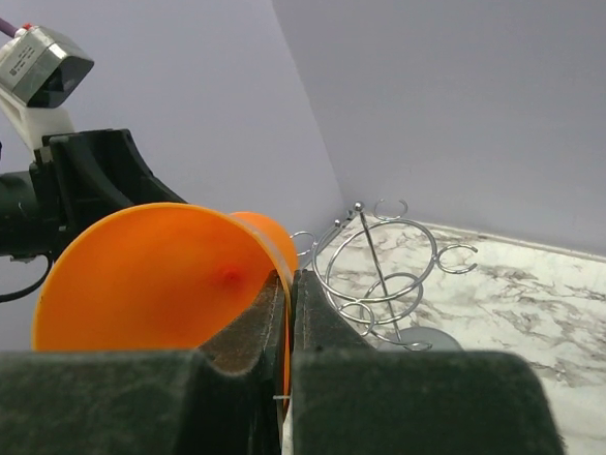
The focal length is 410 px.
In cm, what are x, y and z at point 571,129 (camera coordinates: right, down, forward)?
(39.8, -14.5, 58.5)

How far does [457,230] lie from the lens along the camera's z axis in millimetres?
838

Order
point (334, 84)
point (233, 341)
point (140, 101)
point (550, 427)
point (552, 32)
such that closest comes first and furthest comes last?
point (550, 427) < point (233, 341) < point (552, 32) < point (140, 101) < point (334, 84)

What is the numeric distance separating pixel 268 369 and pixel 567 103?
0.655 meters

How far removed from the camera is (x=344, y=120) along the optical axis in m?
0.874

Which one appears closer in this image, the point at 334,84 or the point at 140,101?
the point at 140,101

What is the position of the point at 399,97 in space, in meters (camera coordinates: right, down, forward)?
(0.181, -0.242, 0.750)

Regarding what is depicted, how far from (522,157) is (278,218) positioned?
49.5 cm

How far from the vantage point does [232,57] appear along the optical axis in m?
0.757

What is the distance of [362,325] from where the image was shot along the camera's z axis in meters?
0.713

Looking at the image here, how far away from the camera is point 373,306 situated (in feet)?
2.452

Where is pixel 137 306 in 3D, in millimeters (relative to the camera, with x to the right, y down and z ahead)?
(-66, 31, 161)

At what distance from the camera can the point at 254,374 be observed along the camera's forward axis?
0.231 feet

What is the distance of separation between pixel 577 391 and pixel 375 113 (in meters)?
0.573

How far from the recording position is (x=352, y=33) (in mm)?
731

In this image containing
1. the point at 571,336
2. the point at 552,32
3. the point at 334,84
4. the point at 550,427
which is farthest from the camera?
the point at 334,84

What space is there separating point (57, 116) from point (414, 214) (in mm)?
766

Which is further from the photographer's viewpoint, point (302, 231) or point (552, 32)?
point (302, 231)

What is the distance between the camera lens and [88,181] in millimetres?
240

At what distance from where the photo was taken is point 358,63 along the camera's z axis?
2.506ft

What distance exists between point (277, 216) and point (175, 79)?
13.78 inches

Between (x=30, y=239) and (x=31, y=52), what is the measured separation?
0.369 ft

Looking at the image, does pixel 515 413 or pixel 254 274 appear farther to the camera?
pixel 254 274
